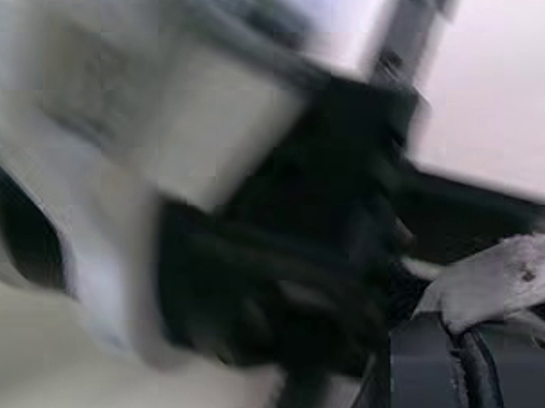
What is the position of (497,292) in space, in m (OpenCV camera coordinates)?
(0.032, 0.012, 0.097)

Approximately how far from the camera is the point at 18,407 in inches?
6.89

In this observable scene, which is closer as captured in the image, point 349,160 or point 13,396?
point 349,160

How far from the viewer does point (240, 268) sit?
0.12 meters

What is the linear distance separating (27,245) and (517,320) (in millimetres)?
89

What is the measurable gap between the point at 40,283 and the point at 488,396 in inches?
4.06

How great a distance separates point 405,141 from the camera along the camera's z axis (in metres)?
0.12

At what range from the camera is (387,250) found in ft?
0.38

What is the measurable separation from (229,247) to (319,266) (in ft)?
0.05

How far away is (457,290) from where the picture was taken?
4.02 inches

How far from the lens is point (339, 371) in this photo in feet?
0.41

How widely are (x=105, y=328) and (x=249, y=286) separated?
1.13 inches

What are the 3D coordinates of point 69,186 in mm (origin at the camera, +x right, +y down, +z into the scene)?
(-30, -2, 115)

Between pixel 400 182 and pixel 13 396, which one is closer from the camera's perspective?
pixel 400 182

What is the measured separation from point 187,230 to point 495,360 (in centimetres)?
6.0

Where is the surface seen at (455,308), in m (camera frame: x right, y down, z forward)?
(0.026, 0.015, 0.099)

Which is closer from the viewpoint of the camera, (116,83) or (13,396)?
(116,83)

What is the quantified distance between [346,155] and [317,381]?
0.04m

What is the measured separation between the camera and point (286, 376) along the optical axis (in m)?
0.14

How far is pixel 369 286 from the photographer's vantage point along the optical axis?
108mm

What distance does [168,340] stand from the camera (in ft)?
0.43
